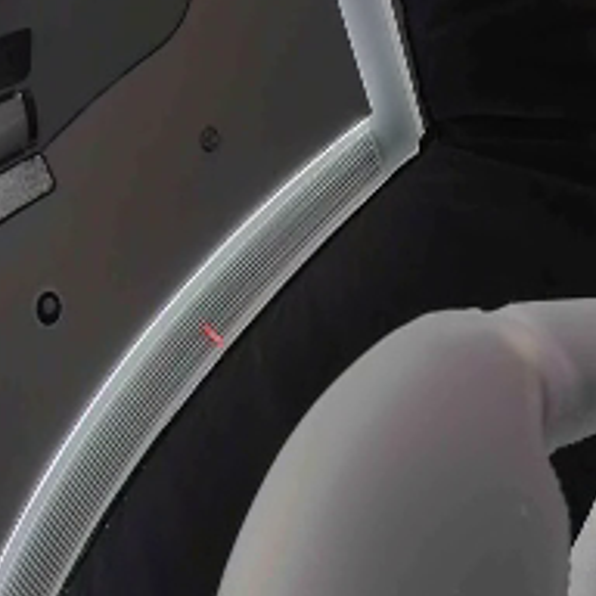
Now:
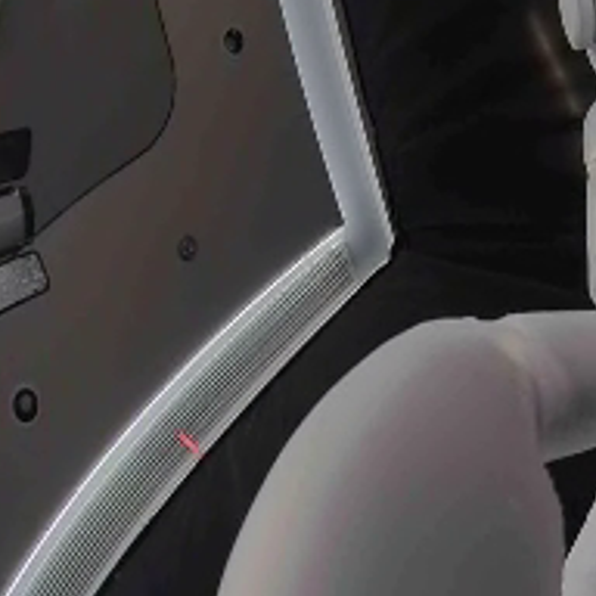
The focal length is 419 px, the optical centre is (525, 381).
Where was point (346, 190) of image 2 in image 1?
[374, 79]
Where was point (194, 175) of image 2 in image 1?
[215, 65]
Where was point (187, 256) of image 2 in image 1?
[209, 147]
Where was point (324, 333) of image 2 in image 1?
[351, 223]
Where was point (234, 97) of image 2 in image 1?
out of view
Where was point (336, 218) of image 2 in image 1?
[364, 107]
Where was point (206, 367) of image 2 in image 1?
[230, 259]
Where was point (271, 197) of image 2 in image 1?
[297, 84]
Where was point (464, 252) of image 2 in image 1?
[498, 145]
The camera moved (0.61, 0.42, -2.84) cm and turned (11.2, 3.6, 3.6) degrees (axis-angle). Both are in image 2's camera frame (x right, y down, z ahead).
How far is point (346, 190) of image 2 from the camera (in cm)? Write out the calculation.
In image 1: (374, 79)
Lens distortion: too large to triangulate
Depth ~ 142.9 cm
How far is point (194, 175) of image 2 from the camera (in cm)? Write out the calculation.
In image 1: (215, 65)
Lens distortion: too large to triangulate
Depth ~ 98.9 cm
